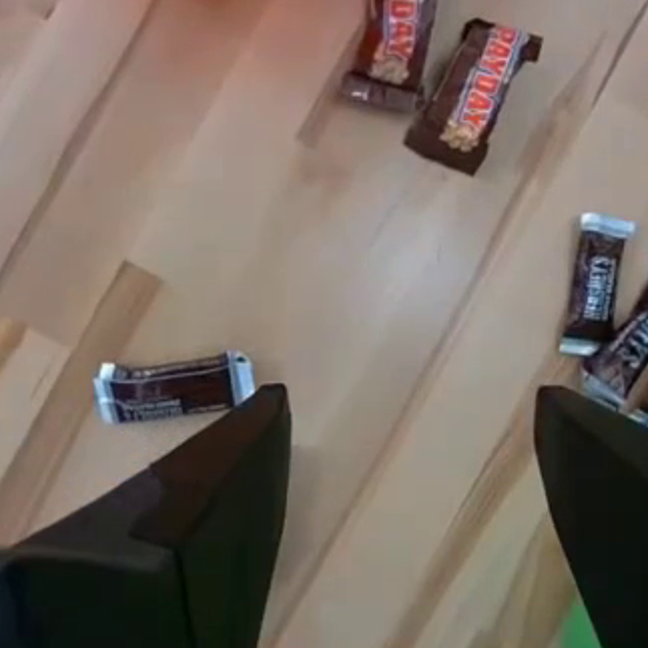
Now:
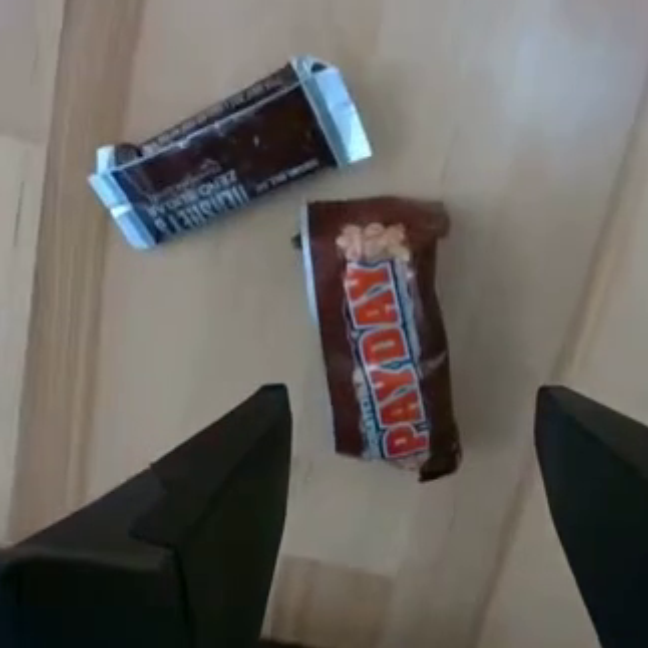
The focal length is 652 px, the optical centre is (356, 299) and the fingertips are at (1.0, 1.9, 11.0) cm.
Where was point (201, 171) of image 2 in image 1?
[161, 395]
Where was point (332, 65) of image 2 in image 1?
[248, 359]
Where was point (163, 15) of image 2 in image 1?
[165, 304]
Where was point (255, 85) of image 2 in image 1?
[206, 359]
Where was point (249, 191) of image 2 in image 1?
[183, 410]
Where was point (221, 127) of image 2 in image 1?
[180, 377]
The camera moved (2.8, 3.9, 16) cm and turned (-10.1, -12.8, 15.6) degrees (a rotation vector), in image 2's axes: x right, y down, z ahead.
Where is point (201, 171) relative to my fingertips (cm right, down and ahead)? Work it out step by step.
In image 1: (161, 395)
Lens distortion: small
Without the rotation = (161, 395) rotated by (10.1, 12.8, -15.6) degrees = (328, 306)
Disparity in y = 306 - 171 = 135 px
Pixels from centre = 306 - 299 = 7 px
Depth = (focal length * move down - pixels from centre * move ahead) / disparity = (652 * 3.9 - 7 * 16) / 135 = (2542.8 - 112) / 135 = 2430.8 / 135 = 18.0 cm
Right of the camera = (x - centre x) * depth / focal length = (201 - 356) * 18.0 / 652 = -4.3 cm
Down from the camera = (y - centre y) * depth / focal length = (171 - 299) * 18.0 / 652 = -3.5 cm
From the fingertips = (right, down, depth) - fingertips = (-4.3, -3.5, 18.0) - (1.0, 1.9, 11.0) = (-5.3, -5.4, 7.0) cm
If I closed now, would that point be between the fingertips? no
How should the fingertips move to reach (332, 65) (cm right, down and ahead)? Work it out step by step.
In image 1: (248, 359)
Lens distortion: small
Without the rotation = (248, 359) rotated by (10.1, 12.8, -15.6) degrees = (398, 251)
Disparity in y = 251 - 65 = 186 px
Pixels from centre = 251 - 299 = -48 px
Depth = (focal length * move down - pixels from centre * move ahead) / disparity = (652 * 3.9 - (-48) * 16) / 186 = (2542.8 - (-768)) / 186 = 3310.8 / 186 = 17.8 cm
Right of the camera = (x - centre x) * depth / focal length = (332 - 356) * 17.8 / 652 = -0.7 cm
Down from the camera = (y - centre y) * depth / focal length = (65 - 299) * 17.8 / 652 = -6.4 cm
From the fingertips = (right, down, depth) - fingertips = (-0.7, -6.4, 17.8) - (1.0, 1.9, 11.0) = (-1.7, -8.3, 6.8) cm
If I closed now, would that point be between the fingertips? no
